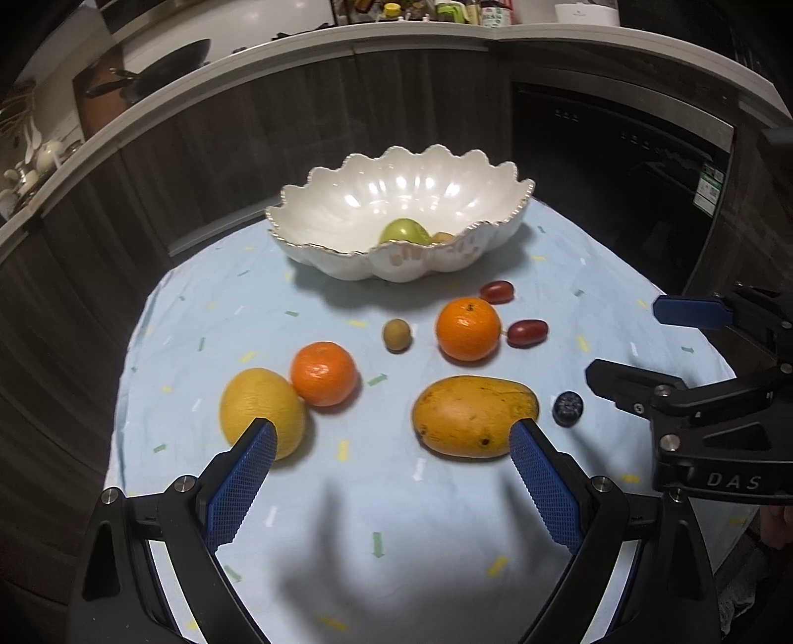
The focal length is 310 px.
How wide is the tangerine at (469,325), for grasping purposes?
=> 45 mm.
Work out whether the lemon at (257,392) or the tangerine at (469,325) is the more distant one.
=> The tangerine.
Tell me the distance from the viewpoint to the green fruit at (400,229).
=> 249 mm.
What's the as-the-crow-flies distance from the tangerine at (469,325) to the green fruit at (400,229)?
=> 110 mm.
